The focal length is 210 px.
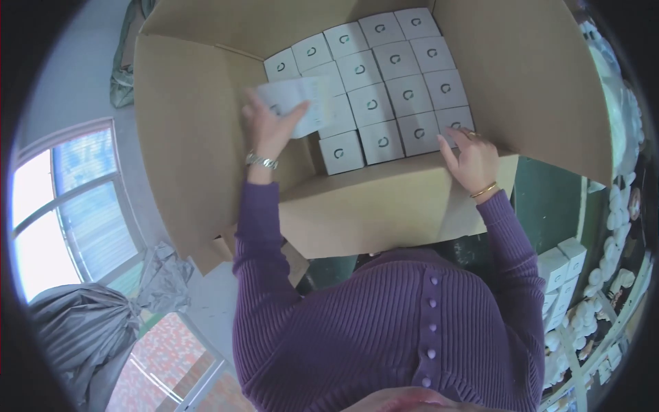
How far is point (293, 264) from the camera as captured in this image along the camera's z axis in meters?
1.509

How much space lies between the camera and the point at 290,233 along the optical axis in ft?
1.762

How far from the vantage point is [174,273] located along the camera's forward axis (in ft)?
2.817

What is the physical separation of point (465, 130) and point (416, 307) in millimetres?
300

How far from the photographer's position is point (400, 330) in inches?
7.43

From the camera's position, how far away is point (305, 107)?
339 millimetres

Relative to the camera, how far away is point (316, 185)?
2.092 ft

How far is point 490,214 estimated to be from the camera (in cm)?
28.0

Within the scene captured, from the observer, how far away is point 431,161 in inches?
19.35

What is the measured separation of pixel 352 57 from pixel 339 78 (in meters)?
0.078

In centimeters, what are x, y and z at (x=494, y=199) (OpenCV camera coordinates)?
(25.7, -1.5, 27.4)

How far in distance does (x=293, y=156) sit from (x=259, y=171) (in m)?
0.346

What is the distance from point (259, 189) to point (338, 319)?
0.802 feet

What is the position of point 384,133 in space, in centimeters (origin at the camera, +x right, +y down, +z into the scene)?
(13.3, -21.0, 55.2)

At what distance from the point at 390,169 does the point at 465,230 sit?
25.1 cm

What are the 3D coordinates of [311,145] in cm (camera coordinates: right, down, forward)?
(-8.9, -23.4, 75.7)

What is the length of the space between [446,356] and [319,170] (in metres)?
0.706

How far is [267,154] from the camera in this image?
32.7cm
